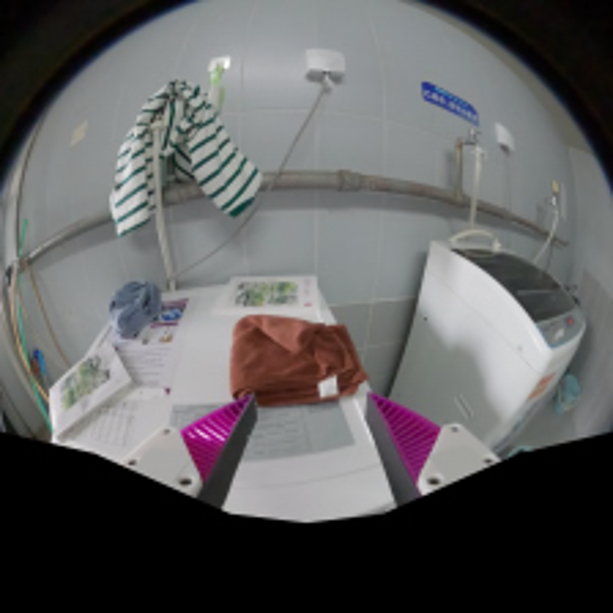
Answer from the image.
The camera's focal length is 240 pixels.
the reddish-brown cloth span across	118 mm.
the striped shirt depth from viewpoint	327 mm.
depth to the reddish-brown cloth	342 mm.
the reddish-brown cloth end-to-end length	193 mm.
